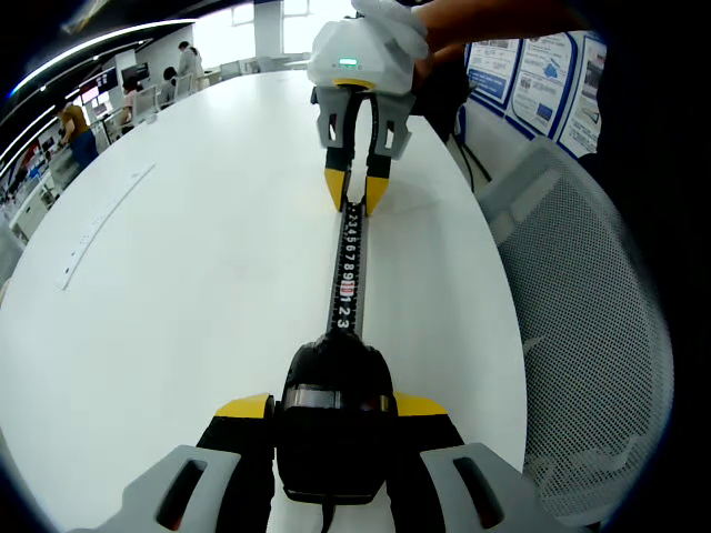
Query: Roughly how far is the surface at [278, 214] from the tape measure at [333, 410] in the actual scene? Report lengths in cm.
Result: Approximately 21.9 centimeters.
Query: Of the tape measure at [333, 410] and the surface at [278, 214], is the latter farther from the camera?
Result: yes
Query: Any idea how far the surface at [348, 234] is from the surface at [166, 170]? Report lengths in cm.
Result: About 38.9 centimeters.
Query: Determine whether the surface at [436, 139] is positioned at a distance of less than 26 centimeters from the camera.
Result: no
